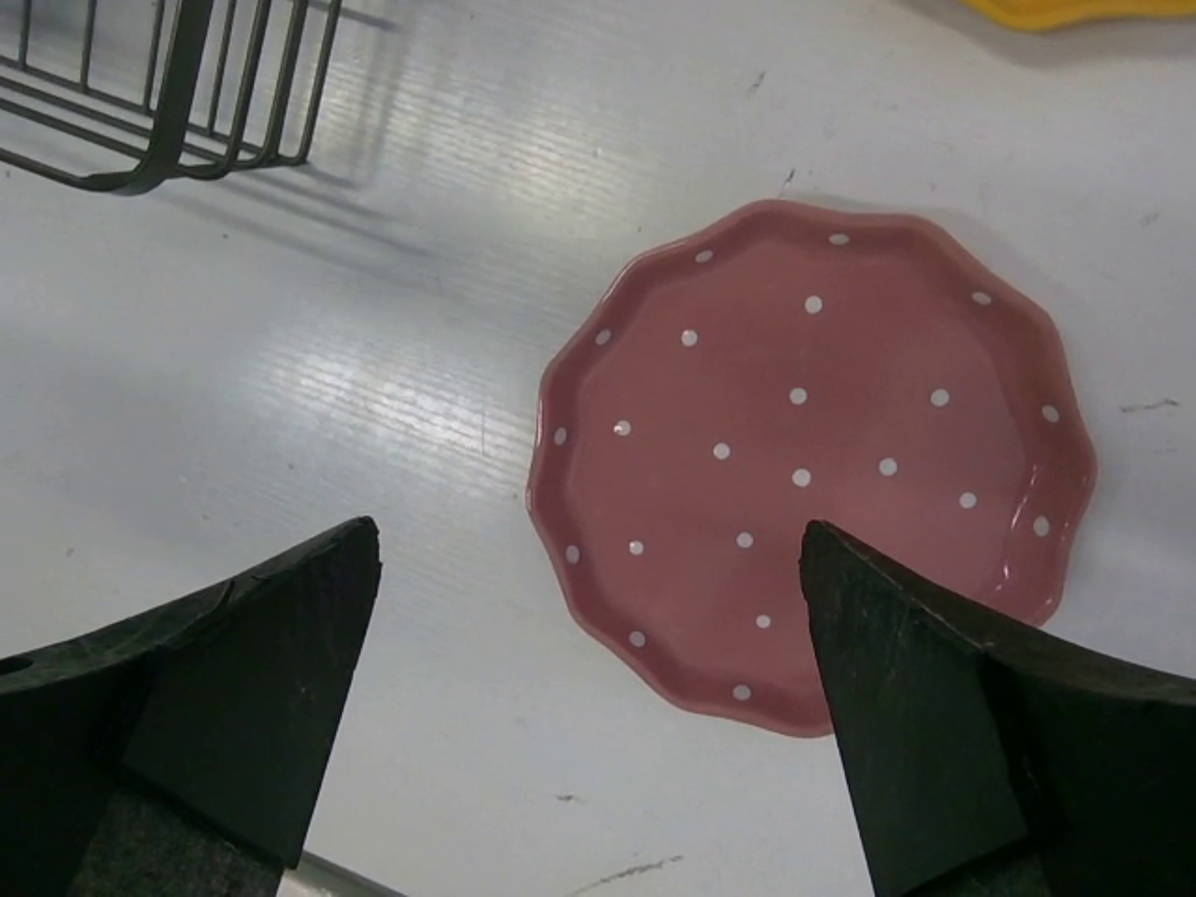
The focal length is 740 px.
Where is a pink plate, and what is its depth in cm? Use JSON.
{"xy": [791, 365], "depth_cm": 27.0}
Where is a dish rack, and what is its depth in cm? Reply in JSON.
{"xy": [126, 94], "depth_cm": 30.3}
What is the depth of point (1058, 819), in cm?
6.3
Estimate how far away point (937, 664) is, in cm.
8.6
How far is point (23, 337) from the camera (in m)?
0.342
